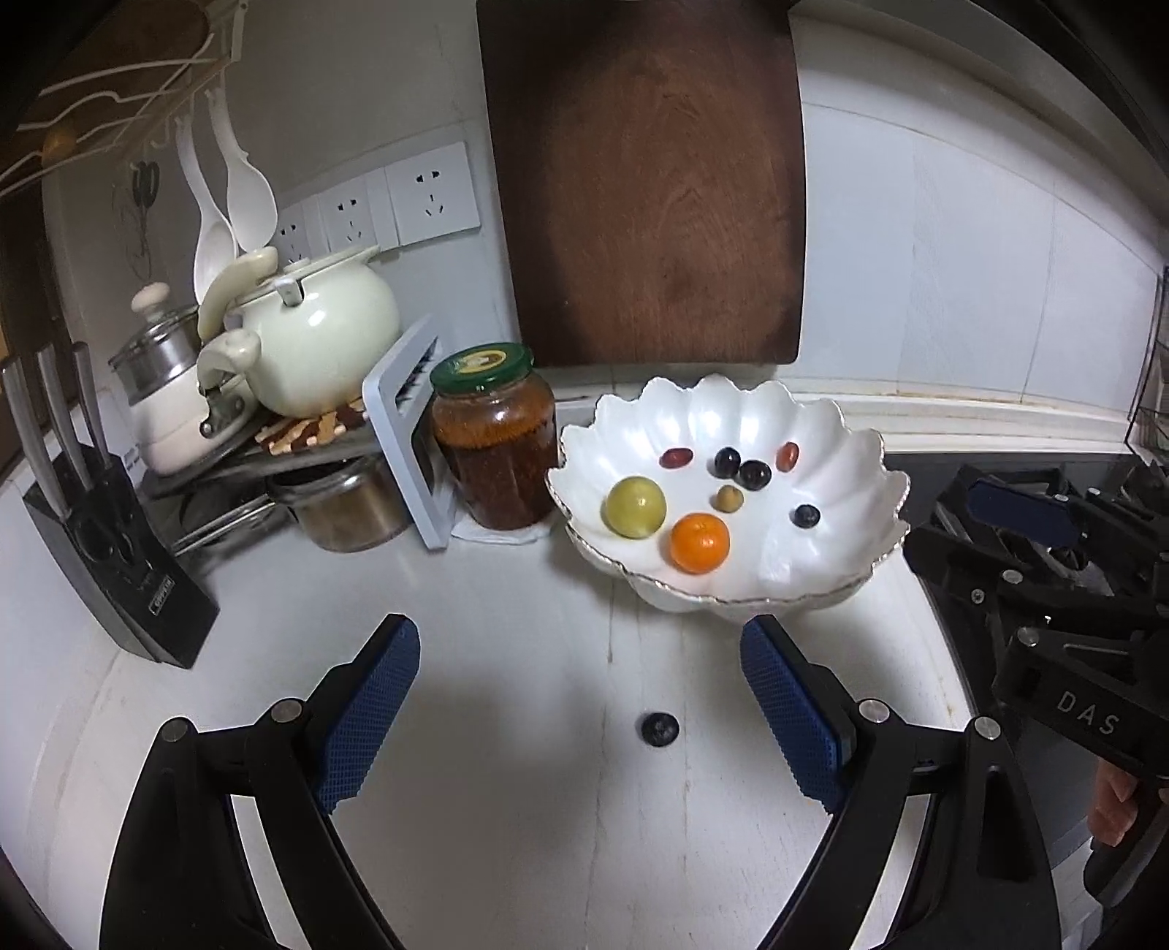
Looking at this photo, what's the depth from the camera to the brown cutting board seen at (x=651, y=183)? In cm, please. Approx. 30.6 cm
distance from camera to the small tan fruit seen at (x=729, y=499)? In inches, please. Approx. 14.1 in
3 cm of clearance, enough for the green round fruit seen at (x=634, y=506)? No
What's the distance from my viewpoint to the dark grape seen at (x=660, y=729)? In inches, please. Approx. 9.1 in
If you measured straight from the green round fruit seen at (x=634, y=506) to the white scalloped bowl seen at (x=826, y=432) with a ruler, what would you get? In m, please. Approx. 0.208 m
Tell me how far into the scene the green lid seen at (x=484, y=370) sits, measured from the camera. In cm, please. Approx. 31.8 cm
